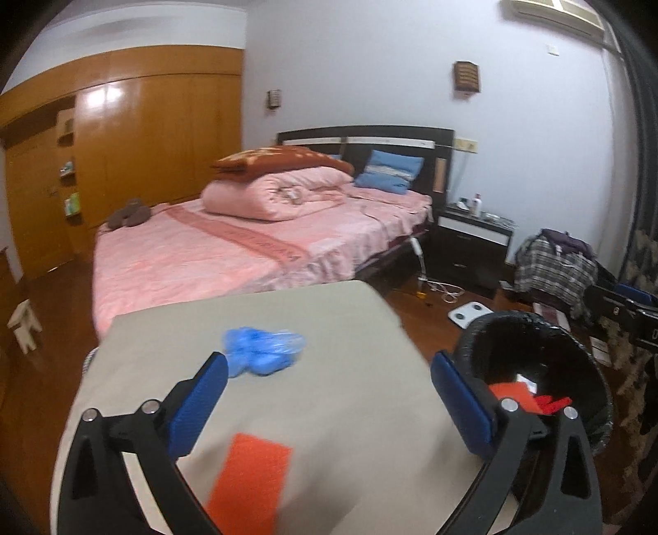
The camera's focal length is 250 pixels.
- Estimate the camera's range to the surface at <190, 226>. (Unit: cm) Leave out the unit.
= 112.9
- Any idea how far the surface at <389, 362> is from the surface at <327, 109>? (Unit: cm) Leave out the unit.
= 244.9
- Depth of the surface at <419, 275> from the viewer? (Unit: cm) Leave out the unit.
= 161.1
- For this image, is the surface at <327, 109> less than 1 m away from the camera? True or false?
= False
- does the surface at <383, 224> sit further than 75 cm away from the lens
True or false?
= True
